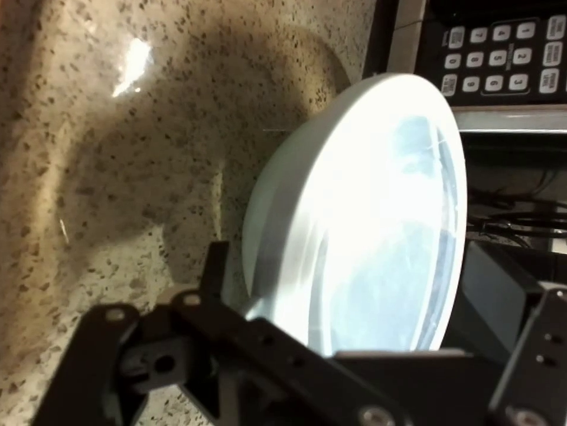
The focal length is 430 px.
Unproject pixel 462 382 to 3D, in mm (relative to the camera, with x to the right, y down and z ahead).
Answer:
(36, 35, 90)

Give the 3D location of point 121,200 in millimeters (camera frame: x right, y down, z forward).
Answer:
(-67, -5, 178)

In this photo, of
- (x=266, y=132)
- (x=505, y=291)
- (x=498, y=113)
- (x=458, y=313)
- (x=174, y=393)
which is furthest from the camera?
(x=458, y=313)

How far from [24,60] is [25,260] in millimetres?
67

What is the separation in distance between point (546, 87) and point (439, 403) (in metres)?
0.271

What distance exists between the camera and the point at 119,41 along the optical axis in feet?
0.555

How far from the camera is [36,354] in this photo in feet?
0.501

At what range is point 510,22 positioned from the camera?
0.304m

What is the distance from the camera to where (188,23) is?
0.653 ft

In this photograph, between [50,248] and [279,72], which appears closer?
[50,248]

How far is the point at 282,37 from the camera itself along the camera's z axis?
0.265m

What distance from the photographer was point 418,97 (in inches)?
8.48

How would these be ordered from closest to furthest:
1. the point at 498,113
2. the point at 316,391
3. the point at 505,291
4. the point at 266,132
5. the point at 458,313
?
the point at 316,391, the point at 505,291, the point at 266,132, the point at 498,113, the point at 458,313

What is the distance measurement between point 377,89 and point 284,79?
0.322 feet

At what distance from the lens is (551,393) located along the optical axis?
7.6 centimetres

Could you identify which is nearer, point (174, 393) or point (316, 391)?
point (316, 391)

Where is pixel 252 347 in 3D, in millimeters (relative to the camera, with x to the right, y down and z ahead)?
(-6, 28, 89)

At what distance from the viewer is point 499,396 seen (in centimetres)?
7.5

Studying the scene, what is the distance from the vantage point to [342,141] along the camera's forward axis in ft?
0.548

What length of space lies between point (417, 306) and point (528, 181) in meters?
0.355

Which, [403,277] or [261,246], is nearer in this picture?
[261,246]

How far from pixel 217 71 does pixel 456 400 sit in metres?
0.184

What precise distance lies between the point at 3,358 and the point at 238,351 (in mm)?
103
